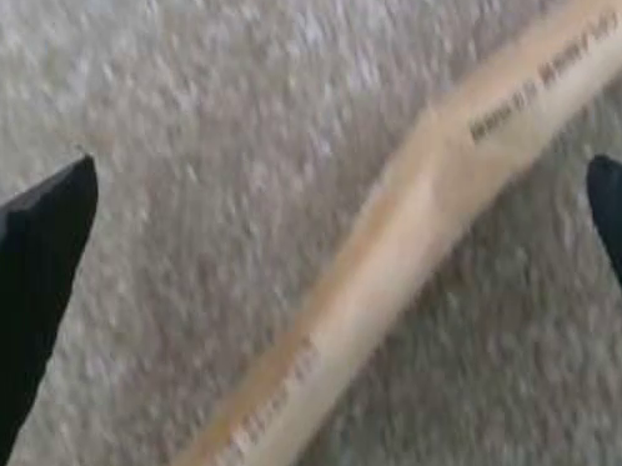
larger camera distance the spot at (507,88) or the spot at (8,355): The spot at (507,88)
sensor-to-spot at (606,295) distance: 11.9 centimetres
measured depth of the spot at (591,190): 12.0 centimetres
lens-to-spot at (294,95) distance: 13.1 centimetres
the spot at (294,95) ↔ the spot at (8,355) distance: 6.9 centimetres
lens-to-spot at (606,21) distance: 11.4 centimetres
